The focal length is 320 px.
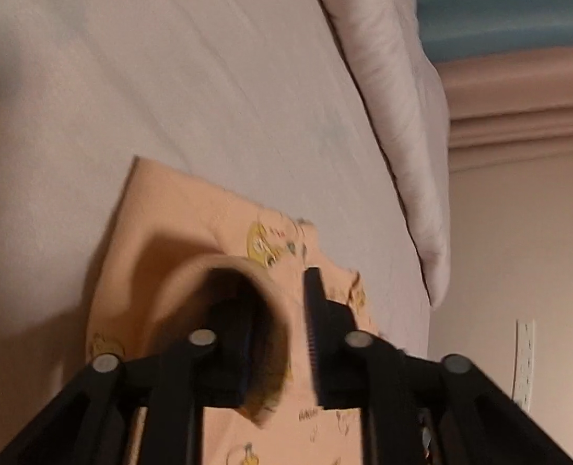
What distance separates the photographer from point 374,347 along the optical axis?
79 millimetres

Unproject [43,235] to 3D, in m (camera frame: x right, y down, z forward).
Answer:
(-0.085, 0.004, 0.089)

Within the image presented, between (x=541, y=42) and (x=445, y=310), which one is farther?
(x=445, y=310)

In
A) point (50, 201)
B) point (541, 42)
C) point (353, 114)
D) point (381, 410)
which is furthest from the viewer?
point (541, 42)

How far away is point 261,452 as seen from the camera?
0.560 feet

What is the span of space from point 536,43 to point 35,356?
1506 mm

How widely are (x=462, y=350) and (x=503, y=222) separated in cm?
64.0

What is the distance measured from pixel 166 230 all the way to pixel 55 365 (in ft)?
0.24

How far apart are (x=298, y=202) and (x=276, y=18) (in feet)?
0.51

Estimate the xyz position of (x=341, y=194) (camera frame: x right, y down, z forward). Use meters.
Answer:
(0.056, -0.039, 0.325)

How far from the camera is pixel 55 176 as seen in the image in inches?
3.63

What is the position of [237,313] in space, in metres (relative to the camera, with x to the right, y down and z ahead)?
(-0.015, 0.026, 0.098)

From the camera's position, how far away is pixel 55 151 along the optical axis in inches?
3.59

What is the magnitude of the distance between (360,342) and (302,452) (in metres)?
0.20

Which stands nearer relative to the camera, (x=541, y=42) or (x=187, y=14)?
(x=187, y=14)

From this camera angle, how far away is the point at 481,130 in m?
1.23

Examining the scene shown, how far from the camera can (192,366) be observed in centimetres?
7.2

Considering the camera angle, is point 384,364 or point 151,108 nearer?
point 384,364

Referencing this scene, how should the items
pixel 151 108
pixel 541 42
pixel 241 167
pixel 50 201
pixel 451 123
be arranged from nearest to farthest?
pixel 50 201
pixel 151 108
pixel 241 167
pixel 541 42
pixel 451 123

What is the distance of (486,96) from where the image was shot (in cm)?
108.6

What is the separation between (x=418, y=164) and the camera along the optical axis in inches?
18.50

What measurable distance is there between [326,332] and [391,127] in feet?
1.27

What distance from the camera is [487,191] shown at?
1.39 m
